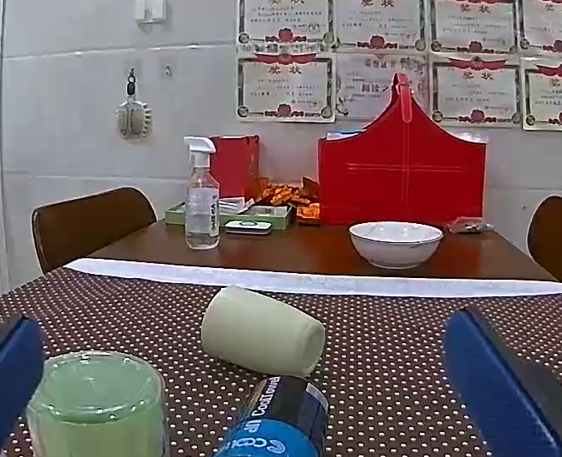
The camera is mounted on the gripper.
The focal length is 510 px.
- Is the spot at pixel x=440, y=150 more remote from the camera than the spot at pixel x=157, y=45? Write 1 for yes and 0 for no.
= 0
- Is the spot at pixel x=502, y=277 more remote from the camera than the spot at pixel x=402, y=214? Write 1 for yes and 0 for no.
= 0
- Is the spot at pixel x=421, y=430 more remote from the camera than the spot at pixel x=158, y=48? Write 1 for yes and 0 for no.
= 0
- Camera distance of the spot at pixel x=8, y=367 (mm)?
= 92
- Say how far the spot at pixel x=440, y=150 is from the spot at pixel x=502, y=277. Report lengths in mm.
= 464
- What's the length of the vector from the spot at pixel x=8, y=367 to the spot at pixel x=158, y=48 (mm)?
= 1487
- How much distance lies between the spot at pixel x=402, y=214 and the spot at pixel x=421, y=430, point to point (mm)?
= 873
